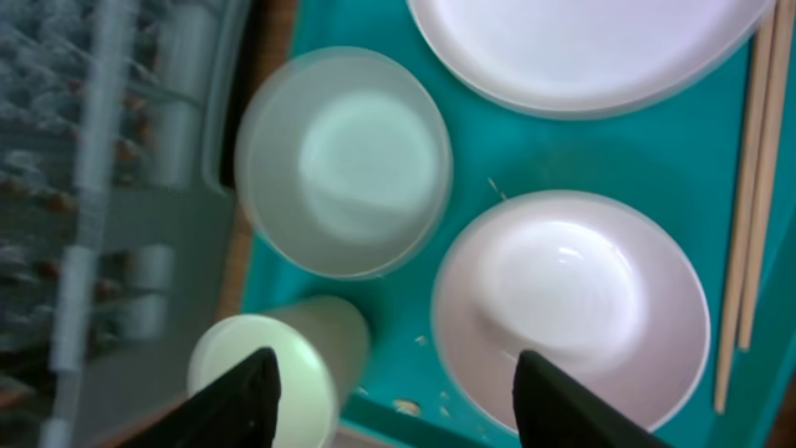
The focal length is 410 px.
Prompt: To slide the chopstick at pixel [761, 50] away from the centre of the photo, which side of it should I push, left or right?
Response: left

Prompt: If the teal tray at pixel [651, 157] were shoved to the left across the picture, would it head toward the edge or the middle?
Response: the middle

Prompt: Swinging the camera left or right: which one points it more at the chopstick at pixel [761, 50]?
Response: right

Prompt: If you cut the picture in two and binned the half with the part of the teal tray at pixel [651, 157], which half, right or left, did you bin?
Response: right

